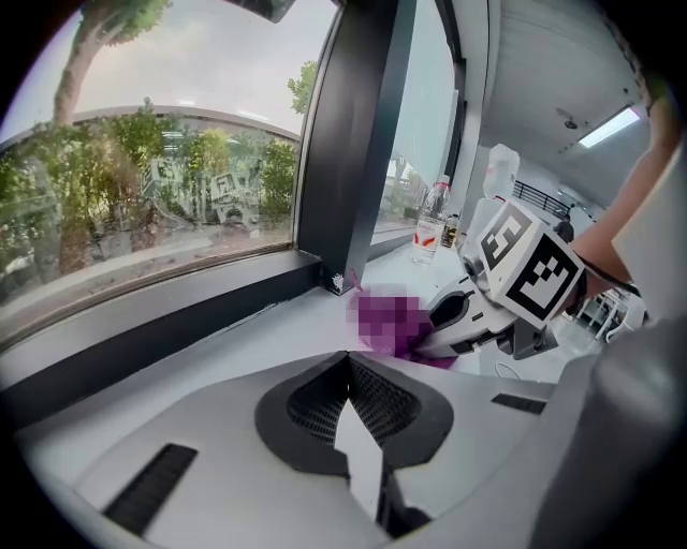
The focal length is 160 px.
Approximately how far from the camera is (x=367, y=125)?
0.17 metres

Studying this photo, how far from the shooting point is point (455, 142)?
1253mm

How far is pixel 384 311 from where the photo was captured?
0.16 m

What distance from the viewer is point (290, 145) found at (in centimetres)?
22.1

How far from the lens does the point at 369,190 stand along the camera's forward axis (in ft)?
0.71

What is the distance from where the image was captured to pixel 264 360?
0.479ft

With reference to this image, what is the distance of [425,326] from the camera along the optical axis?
0.540 ft

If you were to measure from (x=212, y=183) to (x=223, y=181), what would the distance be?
1.7cm

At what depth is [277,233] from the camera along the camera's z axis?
27.8 cm

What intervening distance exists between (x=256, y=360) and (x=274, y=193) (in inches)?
9.66

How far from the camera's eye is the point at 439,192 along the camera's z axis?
455mm

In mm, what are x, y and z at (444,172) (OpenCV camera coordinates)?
(1024, -1041, 1351)

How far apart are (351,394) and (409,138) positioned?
844 millimetres

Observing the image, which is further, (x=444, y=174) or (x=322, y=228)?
(x=444, y=174)

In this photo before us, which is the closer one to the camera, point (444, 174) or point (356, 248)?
point (356, 248)

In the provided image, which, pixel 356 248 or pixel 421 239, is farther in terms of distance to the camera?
pixel 421 239

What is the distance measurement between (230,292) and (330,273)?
0.15 m

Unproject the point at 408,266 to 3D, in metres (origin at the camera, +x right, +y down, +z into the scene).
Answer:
(0.201, -0.022, 0.494)

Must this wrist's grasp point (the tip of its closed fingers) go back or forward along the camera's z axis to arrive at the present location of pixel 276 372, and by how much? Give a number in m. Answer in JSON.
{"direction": "back", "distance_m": 0.038}

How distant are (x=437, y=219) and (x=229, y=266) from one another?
56.4 centimetres

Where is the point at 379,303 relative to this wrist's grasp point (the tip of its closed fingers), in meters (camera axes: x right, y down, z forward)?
(0.028, -0.021, 0.057)

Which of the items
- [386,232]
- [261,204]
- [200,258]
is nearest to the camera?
[200,258]

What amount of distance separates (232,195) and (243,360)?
0.705 ft

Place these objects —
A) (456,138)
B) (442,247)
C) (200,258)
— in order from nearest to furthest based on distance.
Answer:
(200,258) < (442,247) < (456,138)

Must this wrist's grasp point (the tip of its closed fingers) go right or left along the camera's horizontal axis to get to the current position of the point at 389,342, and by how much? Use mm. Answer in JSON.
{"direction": "right", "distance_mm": 38}

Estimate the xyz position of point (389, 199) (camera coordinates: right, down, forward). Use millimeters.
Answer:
(179, -298, 613)

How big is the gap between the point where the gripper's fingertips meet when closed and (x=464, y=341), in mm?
111
